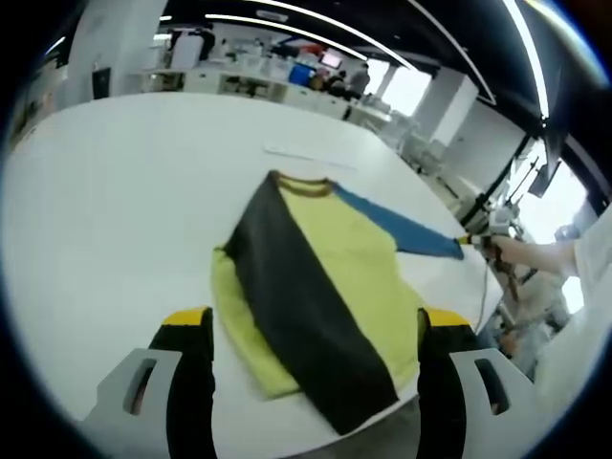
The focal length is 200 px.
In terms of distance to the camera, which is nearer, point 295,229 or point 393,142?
point 295,229

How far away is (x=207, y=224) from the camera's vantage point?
0.269 meters

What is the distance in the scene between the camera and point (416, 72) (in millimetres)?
3895

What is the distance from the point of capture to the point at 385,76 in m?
4.766

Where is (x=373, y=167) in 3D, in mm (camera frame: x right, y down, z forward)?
(209, -200, 684)

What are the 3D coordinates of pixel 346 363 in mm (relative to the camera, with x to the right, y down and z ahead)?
(35, 153, 182)

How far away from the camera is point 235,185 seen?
35.1 centimetres

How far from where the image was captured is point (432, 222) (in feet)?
1.867

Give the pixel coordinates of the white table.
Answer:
(115,220)

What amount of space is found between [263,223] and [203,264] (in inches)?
4.23

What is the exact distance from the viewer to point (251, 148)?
1.556 feet

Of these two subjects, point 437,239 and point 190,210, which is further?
point 437,239

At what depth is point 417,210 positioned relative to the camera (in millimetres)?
574

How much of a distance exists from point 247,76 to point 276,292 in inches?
92.72

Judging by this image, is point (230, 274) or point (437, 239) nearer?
point (230, 274)

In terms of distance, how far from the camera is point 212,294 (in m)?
0.204

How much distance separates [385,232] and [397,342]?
233 millimetres

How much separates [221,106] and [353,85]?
170.17 inches
